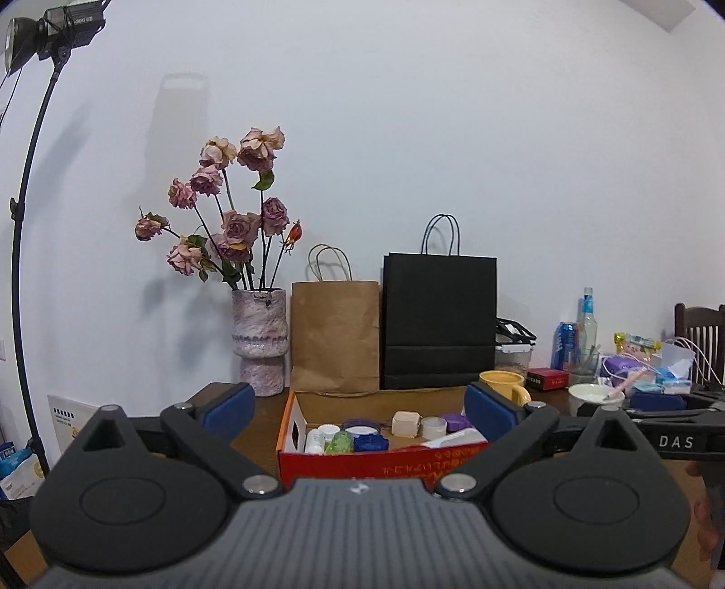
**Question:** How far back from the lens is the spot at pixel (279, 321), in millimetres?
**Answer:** 731 mm

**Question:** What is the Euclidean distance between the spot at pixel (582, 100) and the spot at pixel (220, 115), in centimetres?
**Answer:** 115.7 cm

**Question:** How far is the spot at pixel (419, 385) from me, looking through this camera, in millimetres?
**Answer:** 724 mm

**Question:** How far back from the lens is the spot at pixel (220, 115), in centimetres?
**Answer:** 78.8 cm

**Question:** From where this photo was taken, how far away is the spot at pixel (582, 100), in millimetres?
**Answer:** 810 mm

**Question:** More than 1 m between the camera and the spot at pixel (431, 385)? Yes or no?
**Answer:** no

